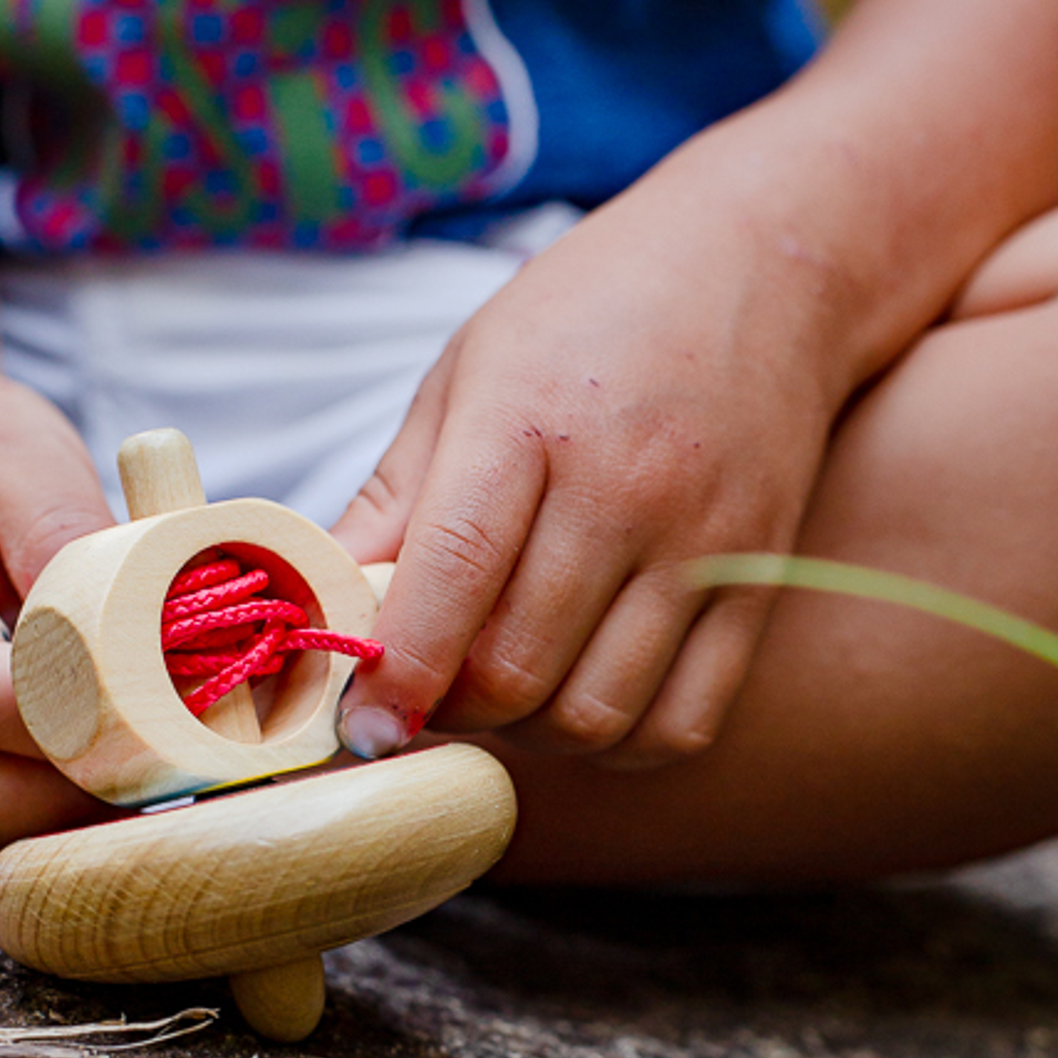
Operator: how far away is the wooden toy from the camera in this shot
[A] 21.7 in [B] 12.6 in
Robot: [B] 12.6 in
